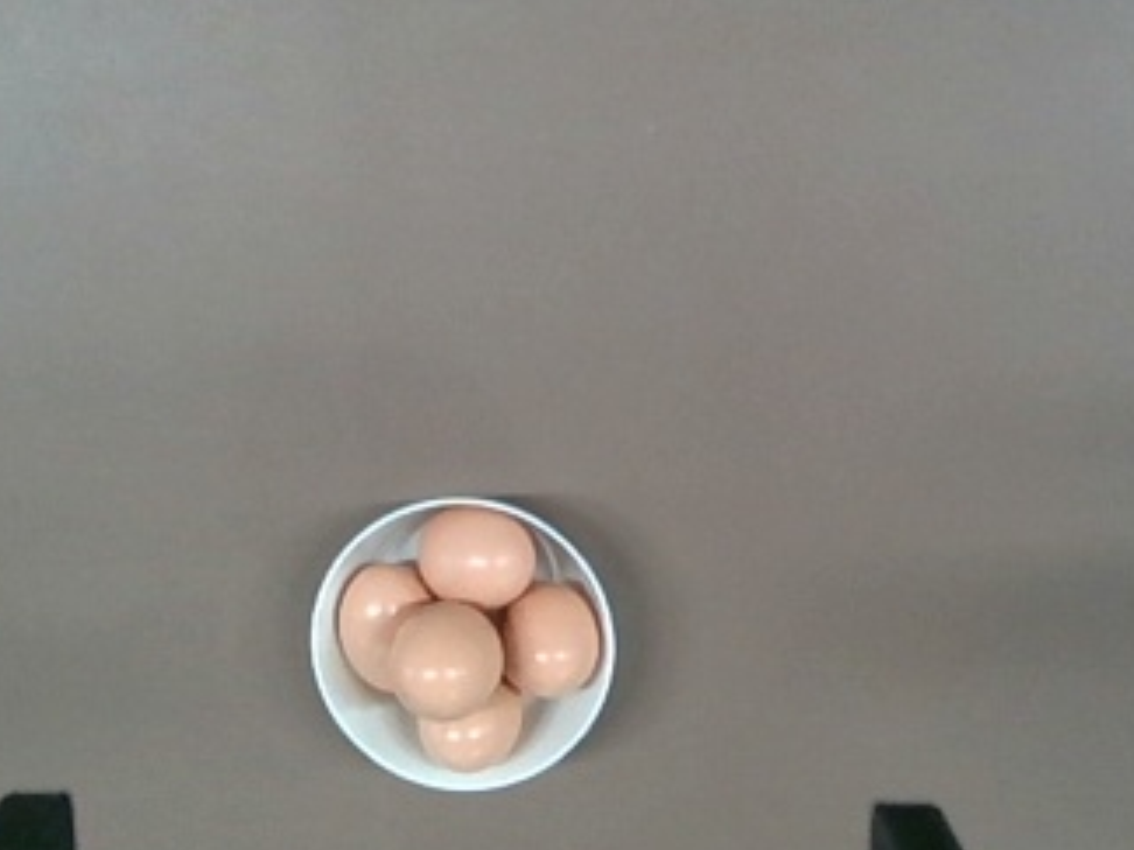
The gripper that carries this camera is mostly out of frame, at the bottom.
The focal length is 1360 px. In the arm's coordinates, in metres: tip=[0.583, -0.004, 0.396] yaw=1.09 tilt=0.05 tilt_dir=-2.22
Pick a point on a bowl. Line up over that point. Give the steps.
Bowl: at (327, 652)
Spot straight below the gripper: (586, 379)
Gap right in the picture ~ -0.102 m
Gap up in the picture ~ -0.104 m
Picture right, in the arm's axes = (cos(yaw), sin(yaw)) = (cos(1.09), sin(1.09)) = (0.462, 0.887)
Picture up, in the arm's axes = (-sin(yaw), cos(yaw)) = (-0.887, 0.462)
Move = gap right * picture right + gap up * picture up = -0.102 * (0.462, 0.887) + (-0.104) * (-0.887, 0.462) = (0.045, -0.139) m
Target = tip + move = (0.583, -0.004) + (0.045, -0.139) = (0.628, -0.143) m
Distance to move = sqrt(0.045**2 + (-0.139)**2) = 0.146 m
Lined up before moving (within 0.02 m)? 0.146 >= 0.02, so no
